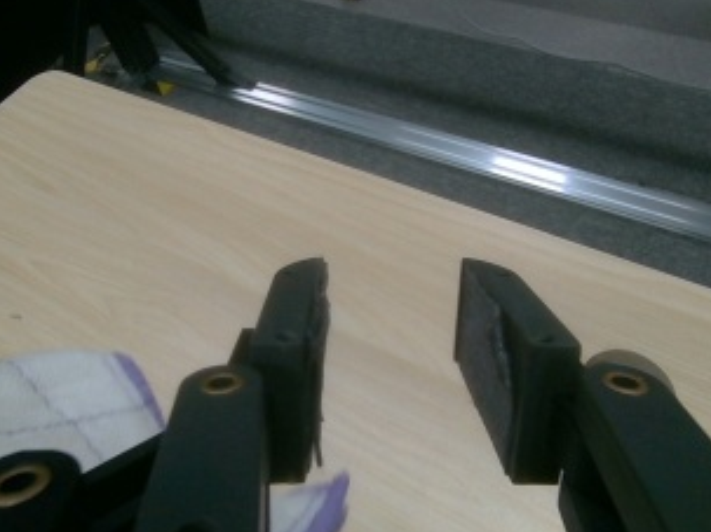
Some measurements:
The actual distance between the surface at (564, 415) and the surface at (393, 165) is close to 118 cm.
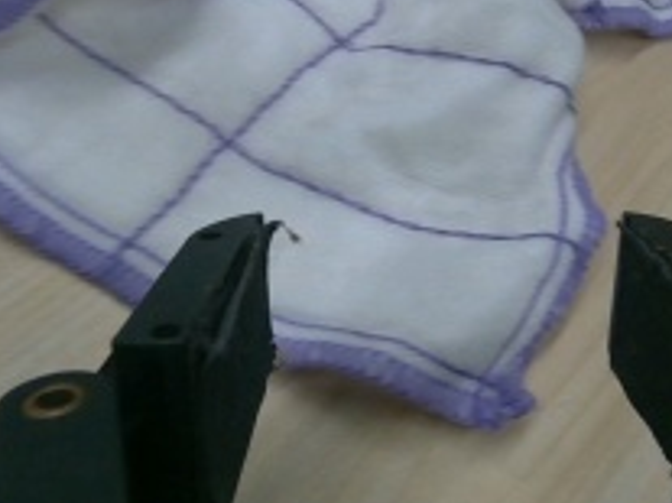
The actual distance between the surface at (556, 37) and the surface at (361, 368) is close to 12 cm.
